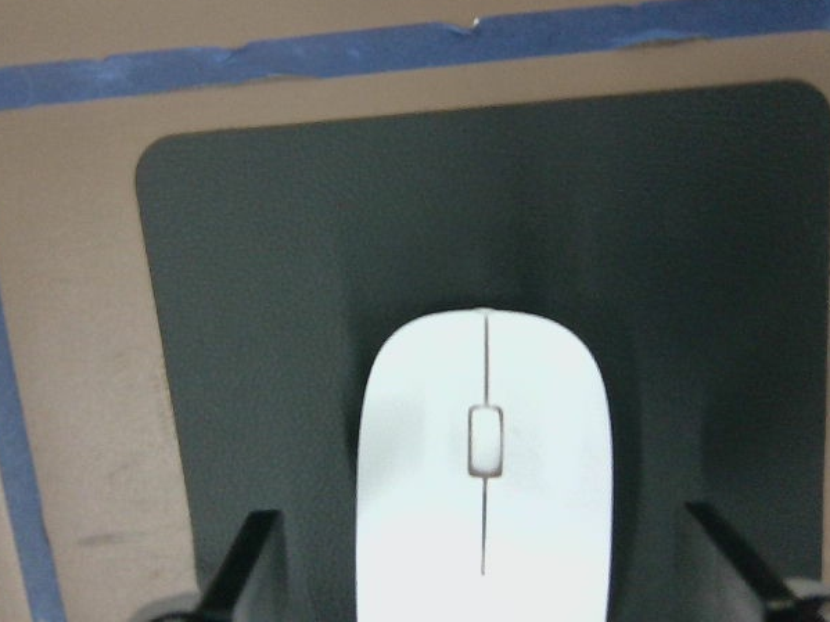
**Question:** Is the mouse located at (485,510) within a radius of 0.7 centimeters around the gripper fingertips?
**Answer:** no

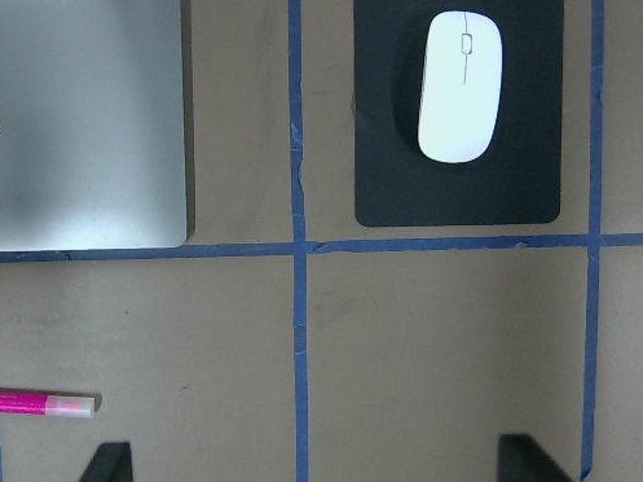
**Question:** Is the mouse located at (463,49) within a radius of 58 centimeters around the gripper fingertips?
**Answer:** yes

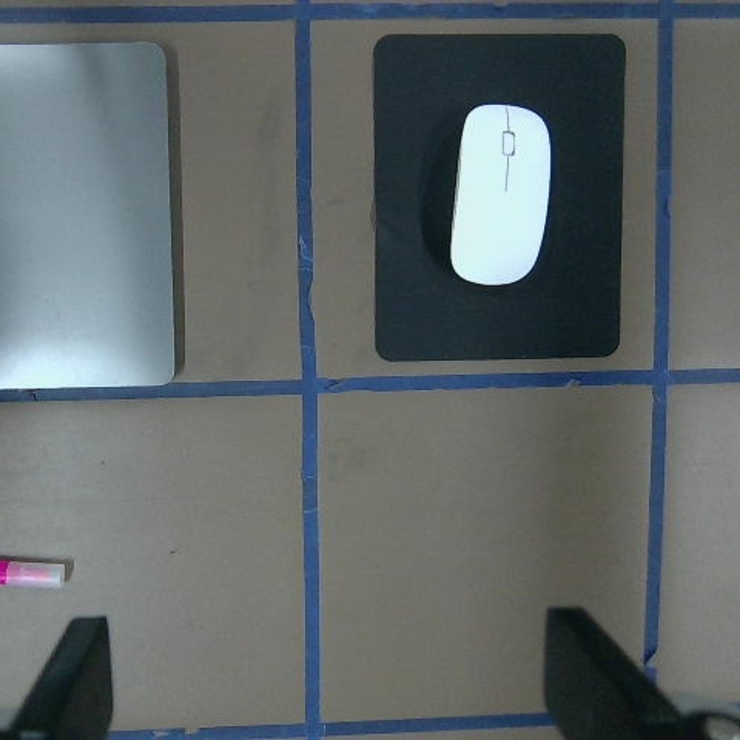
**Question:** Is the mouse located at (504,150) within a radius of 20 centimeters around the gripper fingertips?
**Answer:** no

